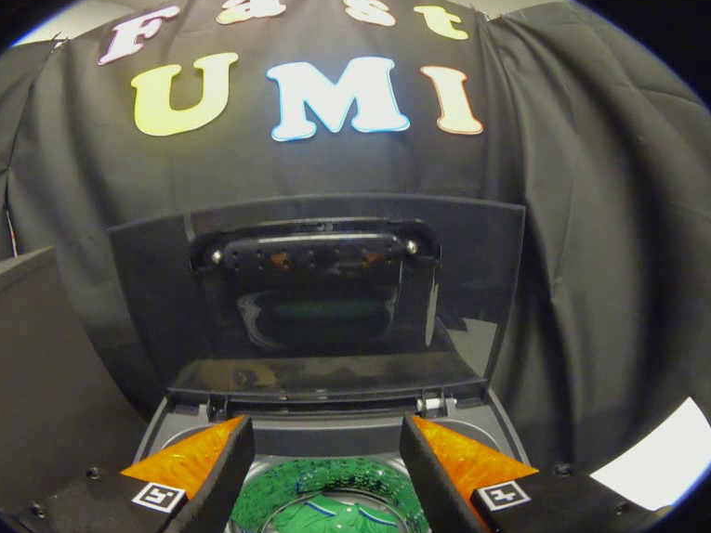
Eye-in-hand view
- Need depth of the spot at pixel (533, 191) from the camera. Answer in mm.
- 692 mm.
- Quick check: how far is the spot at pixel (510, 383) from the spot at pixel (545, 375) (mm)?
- 135 mm.
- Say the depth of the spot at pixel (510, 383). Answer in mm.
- 800 mm.
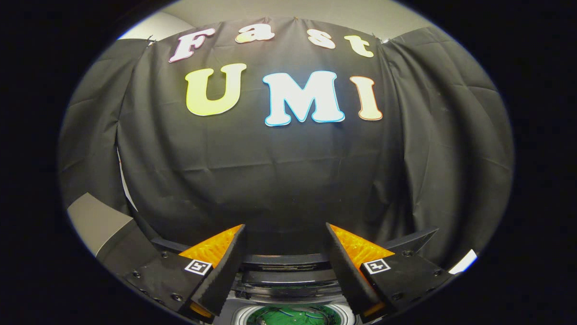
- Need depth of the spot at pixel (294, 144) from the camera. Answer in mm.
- 668 mm.
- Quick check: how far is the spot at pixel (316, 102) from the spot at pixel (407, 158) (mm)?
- 515 mm.
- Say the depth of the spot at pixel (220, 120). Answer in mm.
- 648 mm.
